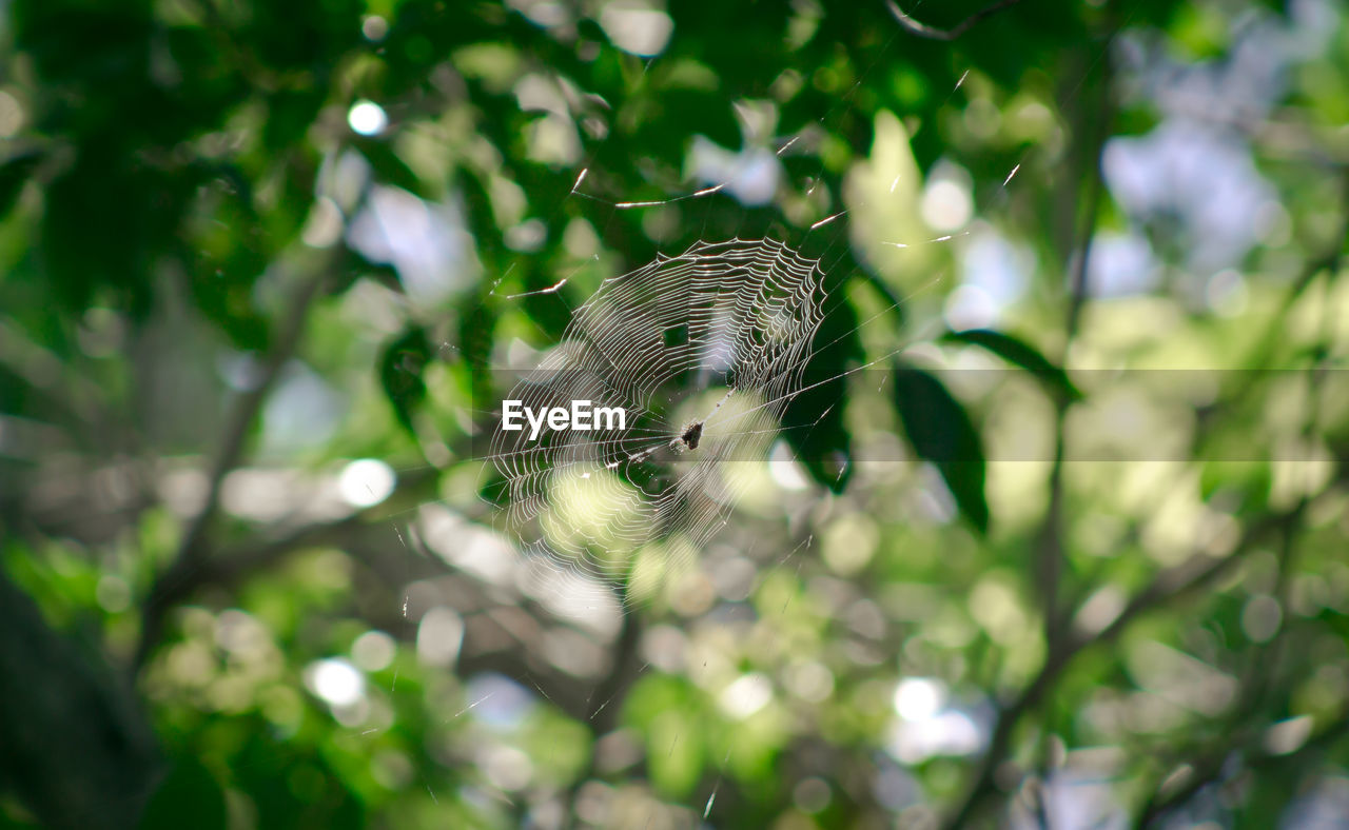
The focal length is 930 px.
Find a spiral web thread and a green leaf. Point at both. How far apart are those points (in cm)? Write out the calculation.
Spiral web thread: at (664, 390), depth ≈ 49.5 cm
Green leaf: at (826, 401), depth ≈ 40.3 cm
Gap across the image ≈ 7.2 cm
Depth gap = 49.5 - 40.3 = 9.2 cm
Total distance = sqrt(gap across the image^2 + depth gap^2) = sqrt(7.2^2 + 9.2^2) = 11.7 cm
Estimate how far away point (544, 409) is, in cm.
46.4
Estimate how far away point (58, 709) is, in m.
0.442
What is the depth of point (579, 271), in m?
0.443
